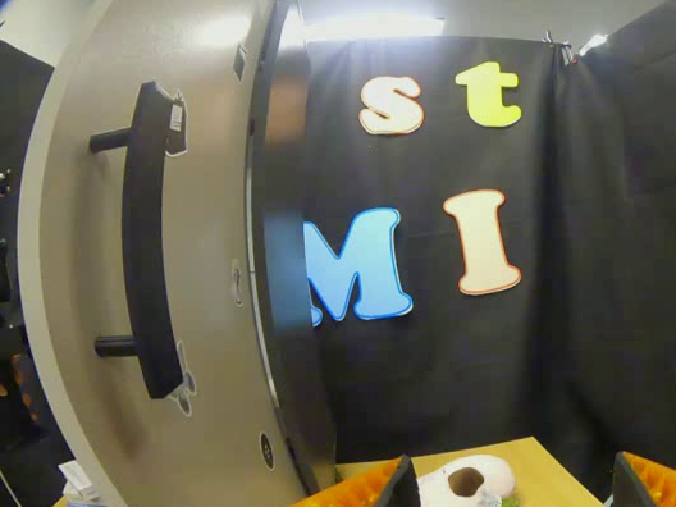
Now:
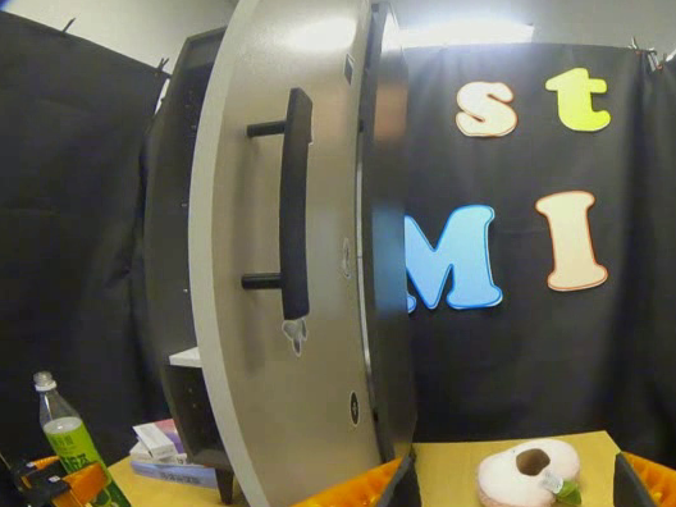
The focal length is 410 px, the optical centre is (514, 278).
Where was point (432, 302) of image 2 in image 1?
[338, 314]
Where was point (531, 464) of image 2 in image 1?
[465, 484]
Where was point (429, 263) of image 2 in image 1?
[333, 271]
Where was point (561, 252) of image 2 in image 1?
[471, 255]
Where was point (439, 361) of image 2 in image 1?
[352, 377]
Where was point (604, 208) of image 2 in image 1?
[516, 206]
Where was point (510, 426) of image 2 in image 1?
[433, 440]
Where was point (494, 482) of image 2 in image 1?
[430, 506]
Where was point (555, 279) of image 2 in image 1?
[466, 283]
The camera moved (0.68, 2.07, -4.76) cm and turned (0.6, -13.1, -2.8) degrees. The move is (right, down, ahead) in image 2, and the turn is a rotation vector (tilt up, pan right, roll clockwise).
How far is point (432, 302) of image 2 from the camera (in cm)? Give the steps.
Same point in image 1: (338, 314)
Lens distortion: too large to triangulate
Estimated depth ≈ 100.3 cm
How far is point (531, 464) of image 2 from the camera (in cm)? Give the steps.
Same point in image 1: (465, 484)
Lens distortion: too large to triangulate
Estimated depth ≈ 61.7 cm
